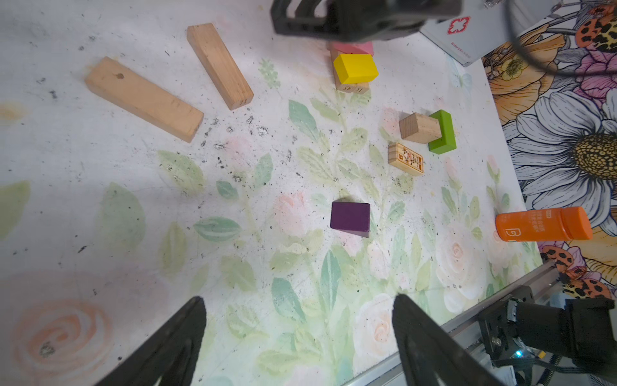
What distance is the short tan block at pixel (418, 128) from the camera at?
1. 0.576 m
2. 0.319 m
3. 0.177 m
2
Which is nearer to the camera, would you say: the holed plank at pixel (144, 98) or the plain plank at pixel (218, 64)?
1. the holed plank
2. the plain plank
1
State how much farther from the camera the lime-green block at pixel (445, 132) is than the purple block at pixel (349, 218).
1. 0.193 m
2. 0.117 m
2
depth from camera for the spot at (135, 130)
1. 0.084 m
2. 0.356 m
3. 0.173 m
3
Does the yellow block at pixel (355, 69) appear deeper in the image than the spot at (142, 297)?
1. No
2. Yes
2
